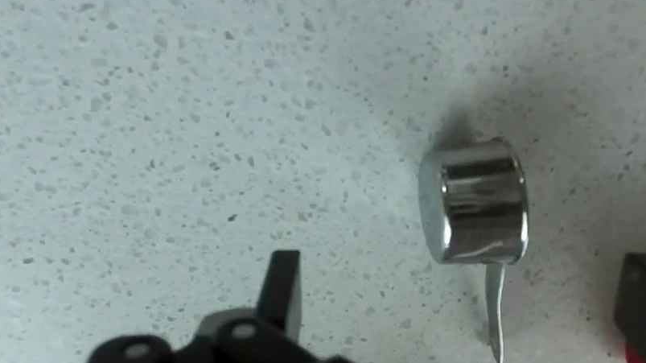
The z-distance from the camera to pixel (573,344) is 31.2 cm.
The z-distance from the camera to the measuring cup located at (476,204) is 22.1 cm.
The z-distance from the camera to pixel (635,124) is 27.8 cm.
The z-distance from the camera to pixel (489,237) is 22.3 cm.
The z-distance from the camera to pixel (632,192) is 29.0 cm.
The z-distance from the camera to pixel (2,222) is 23.6 cm.
